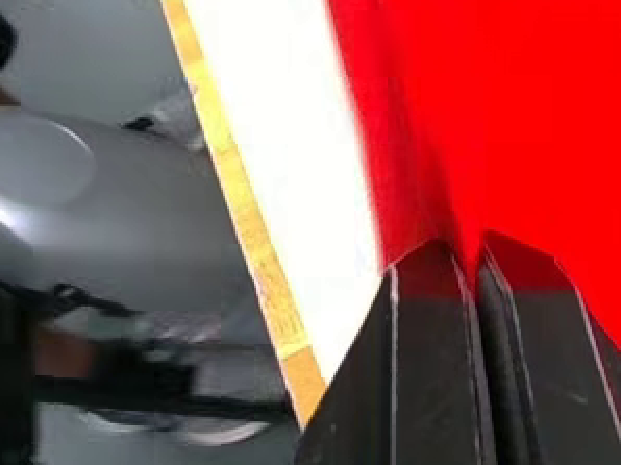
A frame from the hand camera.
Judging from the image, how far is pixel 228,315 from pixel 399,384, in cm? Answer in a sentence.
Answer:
The direct distance between pixel 228,315 and pixel 399,384 works out to 39.9 cm.
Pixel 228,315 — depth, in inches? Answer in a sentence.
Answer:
The depth of pixel 228,315 is 18.1 in.
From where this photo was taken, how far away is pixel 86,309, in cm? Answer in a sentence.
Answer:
Looking through the camera, pixel 86,309 is about 40.9 cm away.
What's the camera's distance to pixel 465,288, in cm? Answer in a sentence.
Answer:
The estimated depth of pixel 465,288 from the camera is 7.9 cm.
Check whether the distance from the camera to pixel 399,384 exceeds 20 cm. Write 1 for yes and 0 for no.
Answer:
0
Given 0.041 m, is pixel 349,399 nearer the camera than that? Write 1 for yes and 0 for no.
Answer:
0
